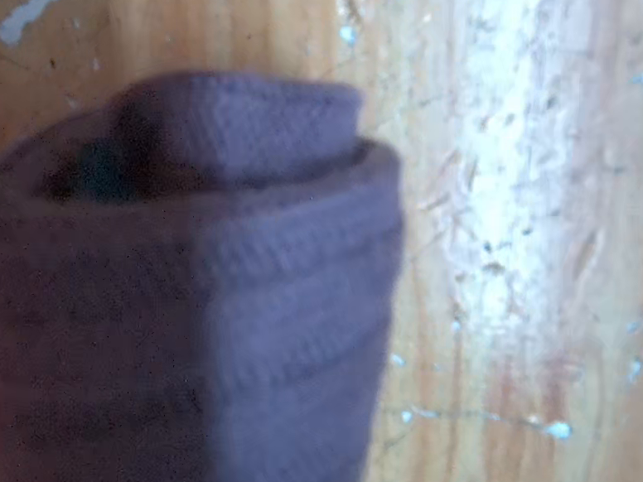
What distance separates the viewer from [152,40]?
0.085 meters

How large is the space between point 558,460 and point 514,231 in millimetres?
45

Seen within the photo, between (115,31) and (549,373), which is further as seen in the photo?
(549,373)

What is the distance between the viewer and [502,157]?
0.322ft

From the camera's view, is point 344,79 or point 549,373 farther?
point 549,373

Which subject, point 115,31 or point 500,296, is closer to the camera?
point 115,31

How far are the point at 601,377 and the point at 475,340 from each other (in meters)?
0.023

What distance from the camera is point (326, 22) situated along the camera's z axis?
0.087 metres

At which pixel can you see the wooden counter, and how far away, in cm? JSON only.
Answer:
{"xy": [601, 118], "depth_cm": 9.7}

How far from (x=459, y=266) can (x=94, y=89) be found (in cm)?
6.9

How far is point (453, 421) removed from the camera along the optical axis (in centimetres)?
11.7

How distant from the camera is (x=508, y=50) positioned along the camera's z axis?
0.092 metres

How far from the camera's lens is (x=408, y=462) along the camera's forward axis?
0.120 meters

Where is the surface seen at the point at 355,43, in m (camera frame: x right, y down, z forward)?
(0.005, -0.030, 0.089)

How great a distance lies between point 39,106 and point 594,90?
9.0 centimetres

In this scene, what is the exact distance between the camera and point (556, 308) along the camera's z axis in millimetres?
109

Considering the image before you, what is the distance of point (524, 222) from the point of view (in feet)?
0.337

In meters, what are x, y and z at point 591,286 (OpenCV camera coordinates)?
(0.044, 0.006, 0.108)
